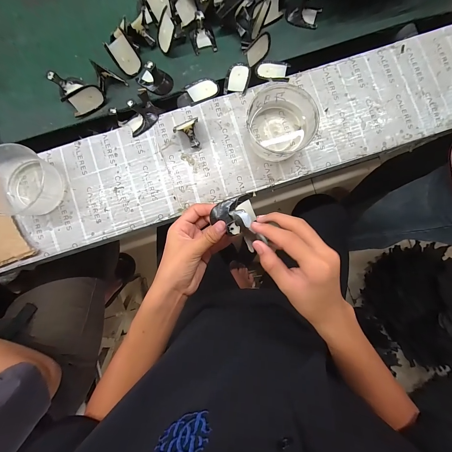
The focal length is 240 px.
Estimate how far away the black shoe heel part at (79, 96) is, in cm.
44.5
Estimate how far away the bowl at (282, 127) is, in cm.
41.8
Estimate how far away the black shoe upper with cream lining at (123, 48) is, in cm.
45.1
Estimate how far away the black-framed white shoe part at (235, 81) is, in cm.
46.3
